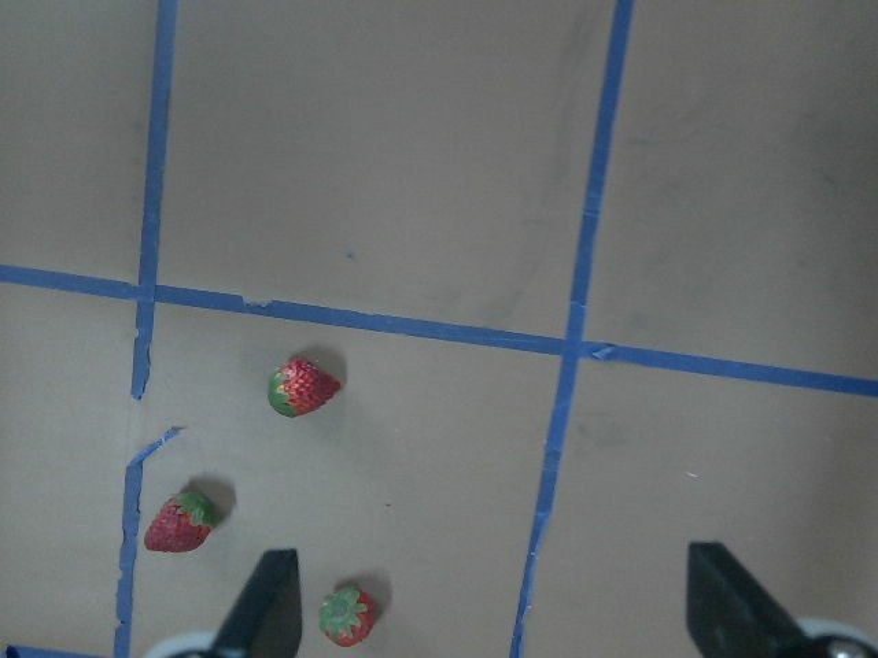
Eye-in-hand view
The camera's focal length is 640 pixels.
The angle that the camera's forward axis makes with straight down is 9°.
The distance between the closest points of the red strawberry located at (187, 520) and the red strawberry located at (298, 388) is 3 inches.
